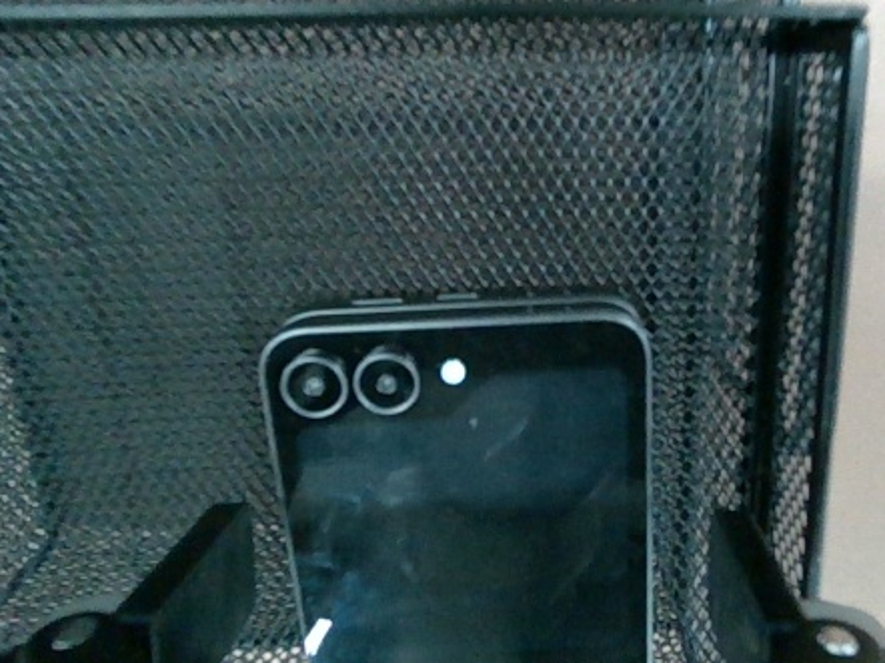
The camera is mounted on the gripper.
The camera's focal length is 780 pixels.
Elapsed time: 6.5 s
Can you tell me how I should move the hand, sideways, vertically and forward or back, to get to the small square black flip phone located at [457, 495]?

left by 0.2in; up by 0.5in; back by 0.5in

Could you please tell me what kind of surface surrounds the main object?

A dark metal mesh basket or tray.

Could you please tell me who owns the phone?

Sorry, I can't tell from the photo.

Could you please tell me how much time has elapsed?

The elapsed time is 6.5 seconds.

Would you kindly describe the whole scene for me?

A dark, folded flip phone with two round camera lenses and a small bright flash lies in a black mesh basket or tray. The tips of a dark gripper show at the lower left and lower right, and a pale beige surface is visible beyond the right edge of the mesh.

